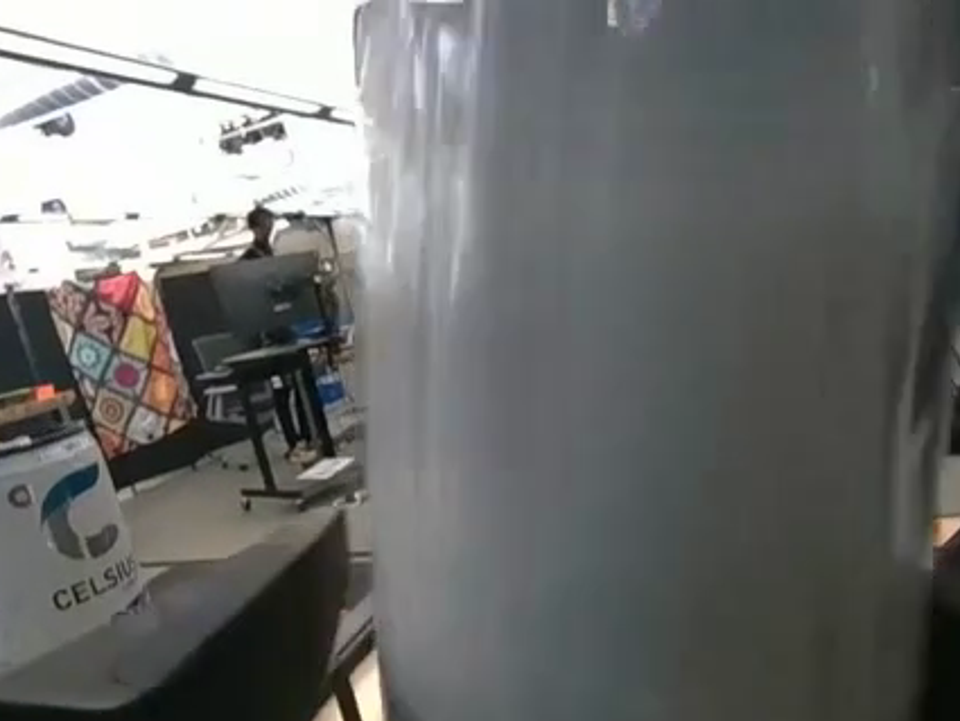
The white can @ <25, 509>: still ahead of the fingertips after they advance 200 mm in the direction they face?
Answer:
No.
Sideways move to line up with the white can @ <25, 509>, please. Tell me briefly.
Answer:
It's 175 mm left.
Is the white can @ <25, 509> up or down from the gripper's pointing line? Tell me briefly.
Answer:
Shift down.
